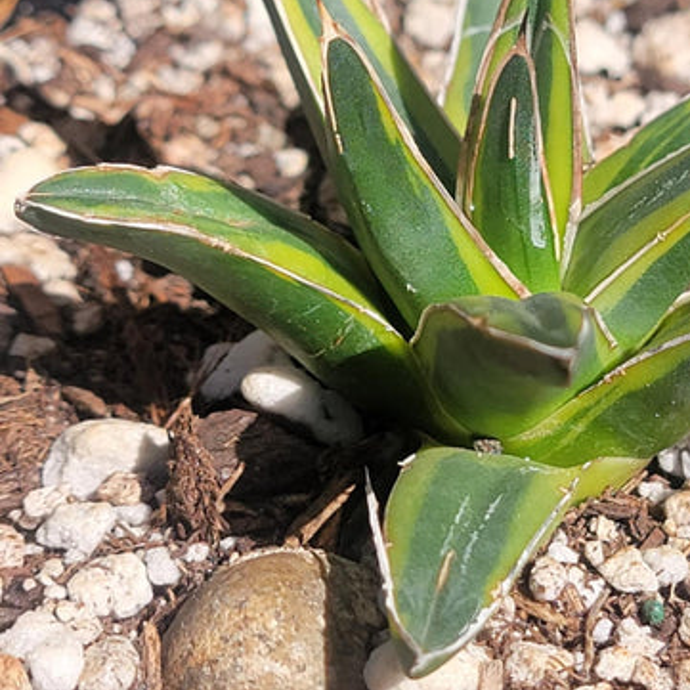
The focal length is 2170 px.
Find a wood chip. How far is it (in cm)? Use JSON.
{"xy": [192, 482], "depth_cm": 22.4}
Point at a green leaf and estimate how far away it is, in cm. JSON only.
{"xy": [247, 268], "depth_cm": 20.8}
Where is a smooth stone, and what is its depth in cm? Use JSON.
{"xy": [272, 639], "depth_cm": 20.7}
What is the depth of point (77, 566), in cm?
22.6
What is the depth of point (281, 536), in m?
0.227
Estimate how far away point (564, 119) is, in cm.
22.1
